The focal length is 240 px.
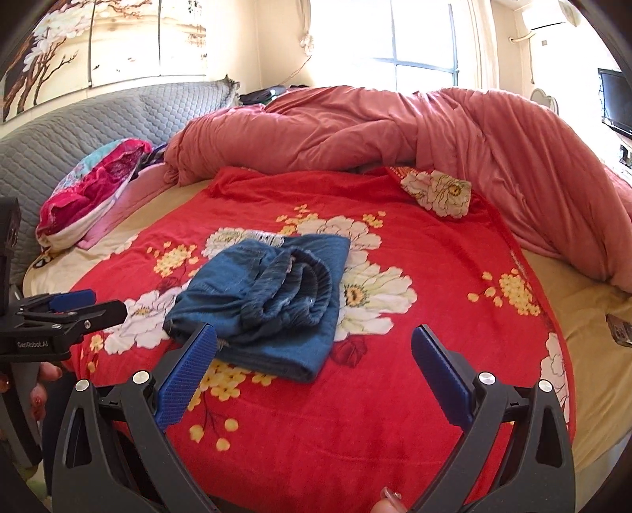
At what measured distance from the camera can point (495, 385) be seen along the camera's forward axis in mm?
56

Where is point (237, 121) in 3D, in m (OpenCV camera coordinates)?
(-0.241, -0.438, 0.650)

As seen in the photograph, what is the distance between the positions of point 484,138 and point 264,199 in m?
0.578

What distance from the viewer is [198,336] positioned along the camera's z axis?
94 millimetres

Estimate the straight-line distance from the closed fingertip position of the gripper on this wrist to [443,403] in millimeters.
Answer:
78

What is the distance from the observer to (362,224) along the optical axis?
0.447m

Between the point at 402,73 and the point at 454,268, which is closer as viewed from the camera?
the point at 454,268

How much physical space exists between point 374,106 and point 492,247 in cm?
49.7

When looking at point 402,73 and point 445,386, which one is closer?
point 445,386

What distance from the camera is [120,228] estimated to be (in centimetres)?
60.2

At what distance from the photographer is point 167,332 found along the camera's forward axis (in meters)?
0.233

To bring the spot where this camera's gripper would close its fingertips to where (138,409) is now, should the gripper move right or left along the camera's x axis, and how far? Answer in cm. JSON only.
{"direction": "left", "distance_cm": 5.3}

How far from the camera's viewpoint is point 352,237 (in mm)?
414

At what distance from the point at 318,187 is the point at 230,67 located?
2260mm

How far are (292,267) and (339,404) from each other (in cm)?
15.2

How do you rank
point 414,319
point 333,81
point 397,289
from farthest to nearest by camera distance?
point 333,81
point 397,289
point 414,319

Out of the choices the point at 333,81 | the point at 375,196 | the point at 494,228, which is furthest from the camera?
the point at 333,81

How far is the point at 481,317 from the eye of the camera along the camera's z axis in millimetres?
239

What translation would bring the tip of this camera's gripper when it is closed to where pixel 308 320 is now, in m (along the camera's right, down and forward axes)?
(-0.006, 0.022, 0.100)

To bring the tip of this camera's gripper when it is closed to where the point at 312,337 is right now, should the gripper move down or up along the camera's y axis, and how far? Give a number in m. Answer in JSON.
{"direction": "down", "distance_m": 0.040}

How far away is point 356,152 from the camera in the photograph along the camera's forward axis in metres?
0.550

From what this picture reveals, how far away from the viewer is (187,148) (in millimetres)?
741

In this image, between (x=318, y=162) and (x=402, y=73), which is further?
(x=402, y=73)

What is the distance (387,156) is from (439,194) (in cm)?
17.7

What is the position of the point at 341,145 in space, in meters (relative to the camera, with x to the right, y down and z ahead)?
(0.070, -0.284, 0.556)

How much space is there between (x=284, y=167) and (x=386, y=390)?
59.5 centimetres

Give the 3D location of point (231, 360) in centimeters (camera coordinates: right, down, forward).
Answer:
(-8.3, 10.1, 22.0)
